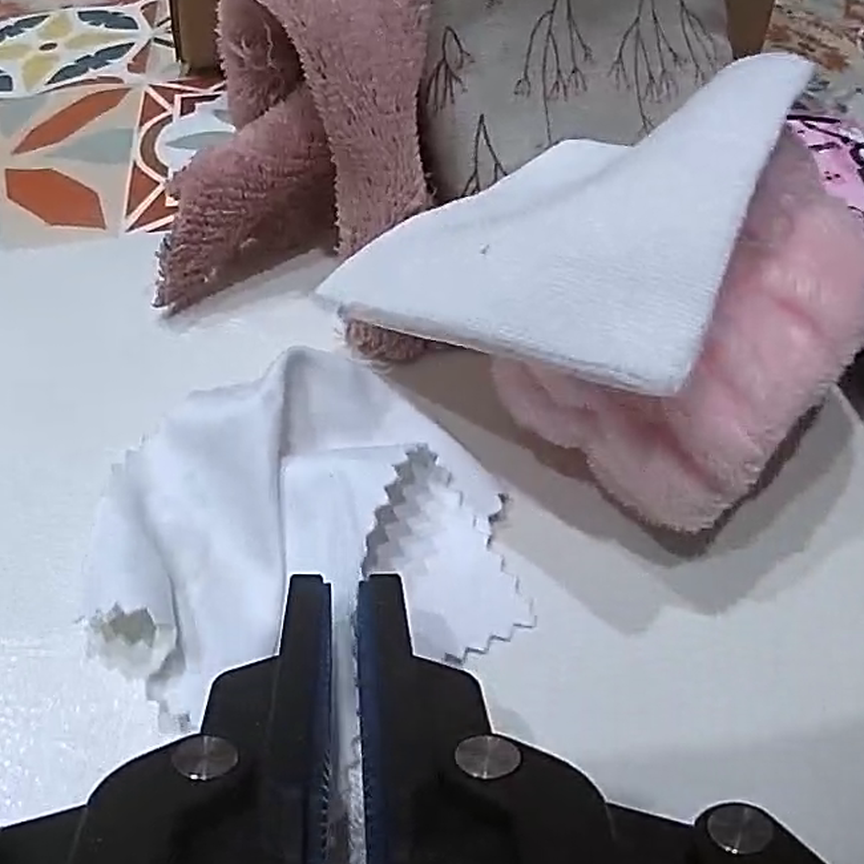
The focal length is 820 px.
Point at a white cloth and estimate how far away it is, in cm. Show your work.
Location: (302, 469)
Edges: (86, 577), (489, 476)
Apparent size = sqrt((489 - 86)^2 + (577 - 476)^2) = 415 px
Physical size: about 7.7 cm
Depth = focal length * physical size / apparent size = 820 * 7.7 / 415 = 15.2 cm
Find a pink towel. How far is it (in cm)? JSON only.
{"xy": [804, 289], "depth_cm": 12.6}
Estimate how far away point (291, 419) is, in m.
0.15
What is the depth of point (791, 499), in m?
0.15
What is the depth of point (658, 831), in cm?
6.9
